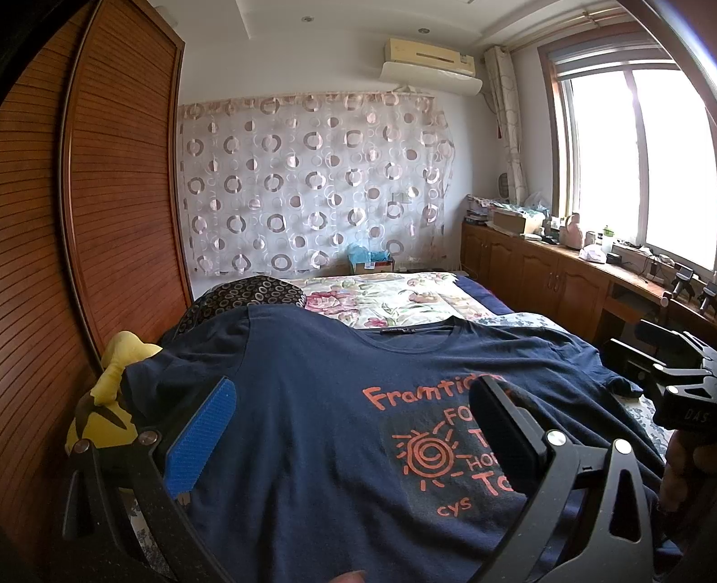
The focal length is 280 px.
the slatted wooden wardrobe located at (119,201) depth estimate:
0.62 m
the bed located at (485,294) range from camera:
1.33 m
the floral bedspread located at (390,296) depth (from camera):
1.29 m
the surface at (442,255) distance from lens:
2.31 m
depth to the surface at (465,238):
2.23 m
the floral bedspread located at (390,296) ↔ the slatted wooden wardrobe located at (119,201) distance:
1.17 m
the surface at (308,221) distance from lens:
2.03 m
